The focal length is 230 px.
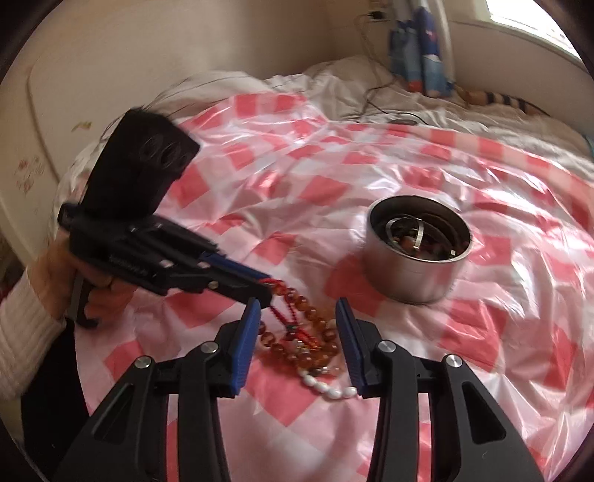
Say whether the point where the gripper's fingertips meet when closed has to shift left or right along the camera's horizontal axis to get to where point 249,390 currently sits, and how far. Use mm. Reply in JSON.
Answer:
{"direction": "left", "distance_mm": 35}

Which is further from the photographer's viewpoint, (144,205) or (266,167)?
(266,167)

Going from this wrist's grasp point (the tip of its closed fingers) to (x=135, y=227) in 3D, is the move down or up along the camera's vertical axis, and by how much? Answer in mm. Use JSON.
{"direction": "up", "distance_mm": 52}

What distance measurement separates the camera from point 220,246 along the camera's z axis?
27.8 cm

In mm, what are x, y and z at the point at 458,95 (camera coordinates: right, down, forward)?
(599, -573, 543)

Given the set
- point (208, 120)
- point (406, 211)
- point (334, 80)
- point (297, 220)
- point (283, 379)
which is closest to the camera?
point (283, 379)

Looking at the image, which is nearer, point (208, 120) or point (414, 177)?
point (414, 177)

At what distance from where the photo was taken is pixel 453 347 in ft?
0.419

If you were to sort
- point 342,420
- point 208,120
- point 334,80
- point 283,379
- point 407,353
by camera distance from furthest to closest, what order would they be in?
point 334,80
point 208,120
point 283,379
point 342,420
point 407,353

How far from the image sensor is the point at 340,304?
0.366 ft

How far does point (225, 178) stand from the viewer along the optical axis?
0.341 metres

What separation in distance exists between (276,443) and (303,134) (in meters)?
0.557

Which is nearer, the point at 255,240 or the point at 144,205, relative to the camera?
the point at 144,205

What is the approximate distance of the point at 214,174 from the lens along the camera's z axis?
0.328m

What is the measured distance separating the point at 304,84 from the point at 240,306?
0.664 m

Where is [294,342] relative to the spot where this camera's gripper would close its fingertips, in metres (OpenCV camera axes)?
(-0.004, 0.033, 0.031)

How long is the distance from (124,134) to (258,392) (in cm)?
19.1

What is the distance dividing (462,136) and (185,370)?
0.553 metres

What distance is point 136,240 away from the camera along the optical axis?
0.383ft

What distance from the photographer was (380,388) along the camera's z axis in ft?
0.210

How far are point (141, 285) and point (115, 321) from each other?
0.516 ft

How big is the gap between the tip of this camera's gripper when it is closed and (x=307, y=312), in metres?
0.036

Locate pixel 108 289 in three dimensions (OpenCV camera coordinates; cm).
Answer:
(-15.6, 3.4, 13.8)

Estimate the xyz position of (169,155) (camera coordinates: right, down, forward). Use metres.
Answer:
(-0.096, -0.070, 0.141)

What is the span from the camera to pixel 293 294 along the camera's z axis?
16.0cm

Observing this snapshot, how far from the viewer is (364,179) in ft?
0.972

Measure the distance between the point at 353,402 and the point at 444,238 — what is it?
0.560 ft
